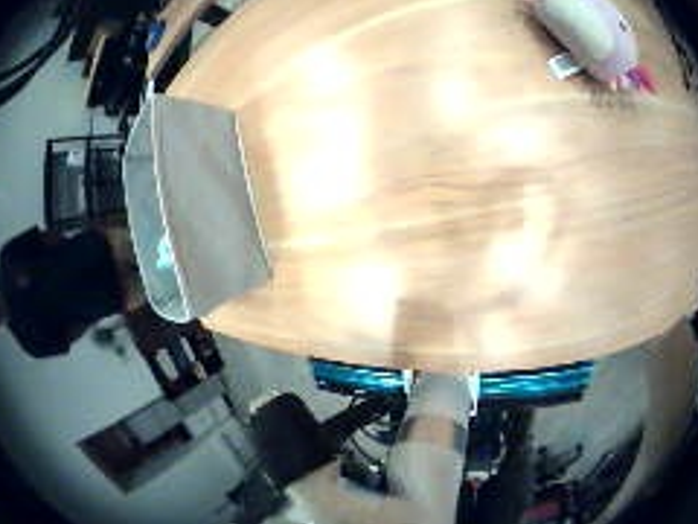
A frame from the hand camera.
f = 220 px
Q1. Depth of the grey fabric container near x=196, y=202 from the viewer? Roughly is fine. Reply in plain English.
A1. Somewhere near 25 centimetres.

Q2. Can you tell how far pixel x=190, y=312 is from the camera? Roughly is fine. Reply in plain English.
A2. The camera is 23 centimetres from pixel x=190, y=312.

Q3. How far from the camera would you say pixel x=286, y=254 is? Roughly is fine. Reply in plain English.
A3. Roughly 34 centimetres from the viewpoint.

